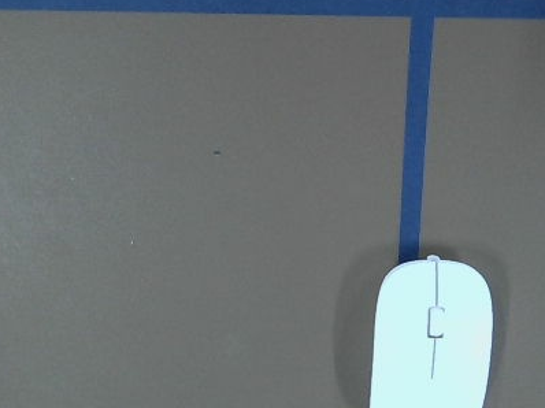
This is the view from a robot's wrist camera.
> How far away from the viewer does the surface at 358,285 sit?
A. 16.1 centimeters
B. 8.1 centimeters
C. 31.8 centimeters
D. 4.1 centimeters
C
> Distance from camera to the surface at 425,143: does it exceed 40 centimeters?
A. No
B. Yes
A
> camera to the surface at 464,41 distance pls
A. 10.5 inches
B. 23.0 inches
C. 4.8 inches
A
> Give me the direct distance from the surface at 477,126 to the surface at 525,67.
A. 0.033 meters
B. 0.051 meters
A
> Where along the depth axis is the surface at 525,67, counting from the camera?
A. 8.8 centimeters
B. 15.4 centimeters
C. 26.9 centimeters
C
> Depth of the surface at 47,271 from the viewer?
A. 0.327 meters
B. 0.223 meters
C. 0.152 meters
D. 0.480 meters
A
